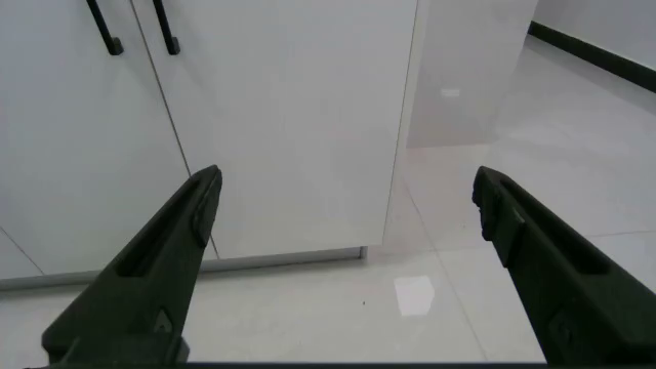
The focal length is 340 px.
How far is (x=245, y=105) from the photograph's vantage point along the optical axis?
0.54 meters

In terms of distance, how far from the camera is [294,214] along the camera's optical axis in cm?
70.3

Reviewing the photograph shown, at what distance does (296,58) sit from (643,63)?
1.81 metres

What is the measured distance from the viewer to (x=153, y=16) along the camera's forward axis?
451 millimetres

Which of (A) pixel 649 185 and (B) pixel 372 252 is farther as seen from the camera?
(A) pixel 649 185

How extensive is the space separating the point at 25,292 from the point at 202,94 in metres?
0.75

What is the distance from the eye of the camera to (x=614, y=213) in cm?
101.1

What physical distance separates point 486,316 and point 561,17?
192.3cm

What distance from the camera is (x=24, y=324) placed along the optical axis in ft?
2.53

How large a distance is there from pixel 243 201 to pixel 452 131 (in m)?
0.93

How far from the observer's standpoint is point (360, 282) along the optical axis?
0.82 meters

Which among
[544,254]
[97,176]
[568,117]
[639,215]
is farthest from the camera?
[568,117]

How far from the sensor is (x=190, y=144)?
57.5 cm

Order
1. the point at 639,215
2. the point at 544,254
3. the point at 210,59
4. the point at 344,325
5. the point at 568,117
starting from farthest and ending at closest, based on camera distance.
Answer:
the point at 568,117, the point at 639,215, the point at 344,325, the point at 210,59, the point at 544,254

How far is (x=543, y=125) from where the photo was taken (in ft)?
4.35

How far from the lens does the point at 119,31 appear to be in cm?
45.6

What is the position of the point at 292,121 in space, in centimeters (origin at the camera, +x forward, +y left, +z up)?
(56.7, 5.5, 10.6)

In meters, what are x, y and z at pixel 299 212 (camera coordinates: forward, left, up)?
(0.700, 0.053, -0.059)

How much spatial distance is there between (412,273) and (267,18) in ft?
2.17

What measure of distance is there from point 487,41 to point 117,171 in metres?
1.12

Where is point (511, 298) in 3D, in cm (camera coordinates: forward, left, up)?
(77.8, -43.8, -26.8)

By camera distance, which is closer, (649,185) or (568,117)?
(649,185)
